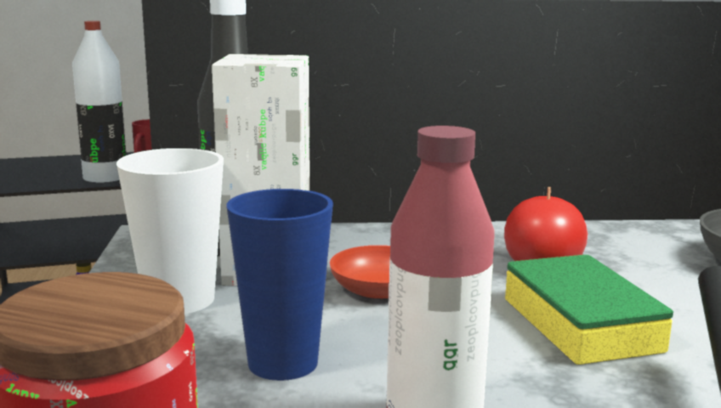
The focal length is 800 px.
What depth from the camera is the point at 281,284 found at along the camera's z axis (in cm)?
49.3

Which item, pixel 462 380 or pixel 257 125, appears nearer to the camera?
pixel 462 380

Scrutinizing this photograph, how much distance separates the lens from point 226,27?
68.2 centimetres

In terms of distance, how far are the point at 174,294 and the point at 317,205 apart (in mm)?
185

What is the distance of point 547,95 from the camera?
104.3 cm

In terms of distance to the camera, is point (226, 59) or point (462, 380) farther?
point (226, 59)

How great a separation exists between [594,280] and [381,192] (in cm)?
49.4

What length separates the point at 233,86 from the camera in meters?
0.61

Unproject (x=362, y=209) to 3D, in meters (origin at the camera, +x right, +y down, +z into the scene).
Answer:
(0.003, 0.007, 1.073)

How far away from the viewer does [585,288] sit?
0.59m

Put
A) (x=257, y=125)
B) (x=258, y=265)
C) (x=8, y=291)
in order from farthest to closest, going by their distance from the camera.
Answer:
(x=8, y=291) → (x=257, y=125) → (x=258, y=265)

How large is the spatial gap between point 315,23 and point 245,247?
56.5 centimetres

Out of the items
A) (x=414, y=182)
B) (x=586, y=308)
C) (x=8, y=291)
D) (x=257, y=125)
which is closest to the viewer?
(x=414, y=182)

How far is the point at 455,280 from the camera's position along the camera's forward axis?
0.42 m

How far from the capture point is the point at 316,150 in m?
1.04

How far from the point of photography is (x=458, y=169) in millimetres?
415

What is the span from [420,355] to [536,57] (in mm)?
682

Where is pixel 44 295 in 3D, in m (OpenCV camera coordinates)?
(-0.140, 0.040, 0.354)

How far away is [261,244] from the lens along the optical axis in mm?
484

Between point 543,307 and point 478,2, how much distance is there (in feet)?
1.75

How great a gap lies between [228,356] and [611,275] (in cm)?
29.2

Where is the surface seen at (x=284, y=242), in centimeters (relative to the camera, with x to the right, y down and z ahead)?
(-4.6, 2.3, 48.2)
